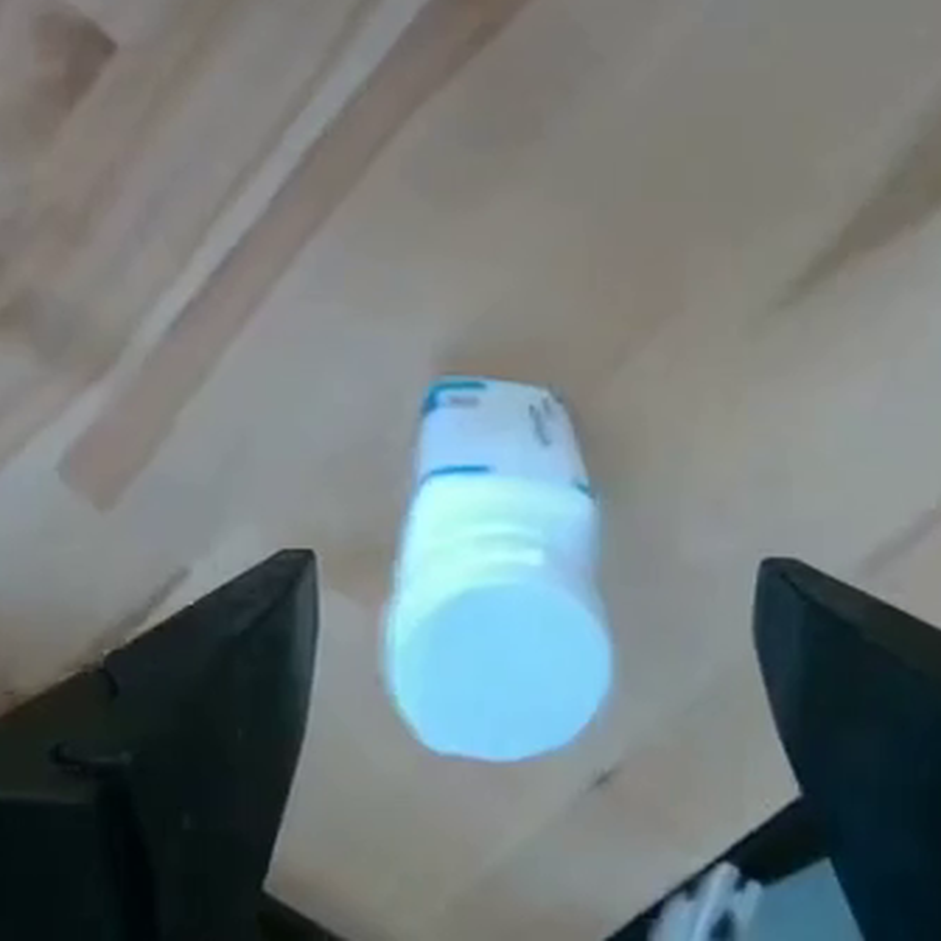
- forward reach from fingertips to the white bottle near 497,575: 4.1 centimeters
